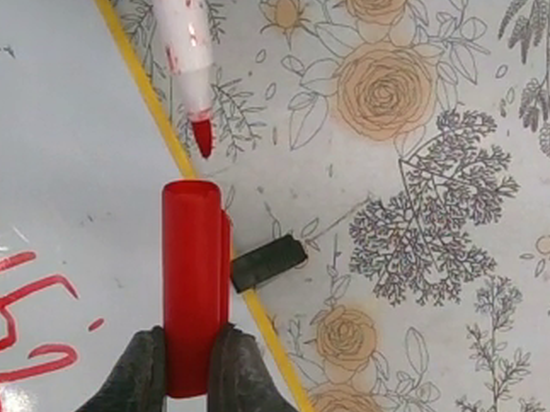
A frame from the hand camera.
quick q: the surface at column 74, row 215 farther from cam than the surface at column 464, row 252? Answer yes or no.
no
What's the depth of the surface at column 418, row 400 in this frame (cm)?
~31.8 centimetres
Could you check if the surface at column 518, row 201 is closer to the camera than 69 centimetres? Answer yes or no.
yes
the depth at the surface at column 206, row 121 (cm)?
~12.7 centimetres
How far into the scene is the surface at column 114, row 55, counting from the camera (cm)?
~29.9 centimetres
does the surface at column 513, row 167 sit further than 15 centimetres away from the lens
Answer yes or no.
yes
